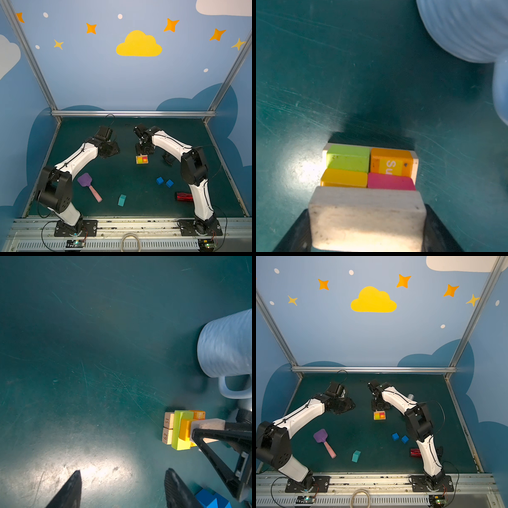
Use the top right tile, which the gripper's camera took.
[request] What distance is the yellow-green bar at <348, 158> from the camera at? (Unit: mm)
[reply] That's 112 millimetres.
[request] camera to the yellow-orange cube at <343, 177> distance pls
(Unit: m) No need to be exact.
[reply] It's 0.11 metres away.
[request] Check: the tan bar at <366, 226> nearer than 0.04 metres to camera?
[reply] No
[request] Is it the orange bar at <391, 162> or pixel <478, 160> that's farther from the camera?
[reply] Looks like pixel <478, 160>.
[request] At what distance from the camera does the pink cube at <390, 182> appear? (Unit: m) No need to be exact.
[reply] I'd estimate 0.11 metres.
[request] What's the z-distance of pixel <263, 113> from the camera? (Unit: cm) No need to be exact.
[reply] It's 13 centimetres away.
